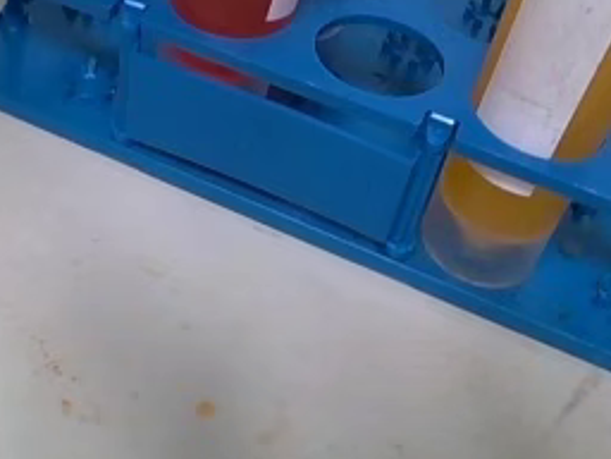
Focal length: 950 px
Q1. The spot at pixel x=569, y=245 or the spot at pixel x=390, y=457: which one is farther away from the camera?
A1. spot at pixel x=569, y=245

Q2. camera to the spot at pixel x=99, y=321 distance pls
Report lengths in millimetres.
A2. 200

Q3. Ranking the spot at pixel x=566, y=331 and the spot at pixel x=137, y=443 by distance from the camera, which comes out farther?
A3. spot at pixel x=566, y=331

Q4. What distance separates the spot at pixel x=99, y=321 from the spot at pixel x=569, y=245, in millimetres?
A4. 112

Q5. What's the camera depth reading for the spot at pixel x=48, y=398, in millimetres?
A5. 186

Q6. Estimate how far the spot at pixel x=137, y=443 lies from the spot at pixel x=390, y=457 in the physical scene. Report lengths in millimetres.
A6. 50

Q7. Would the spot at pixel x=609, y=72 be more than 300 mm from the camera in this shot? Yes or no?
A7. no

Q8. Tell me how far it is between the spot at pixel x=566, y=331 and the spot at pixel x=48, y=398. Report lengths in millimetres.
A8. 113

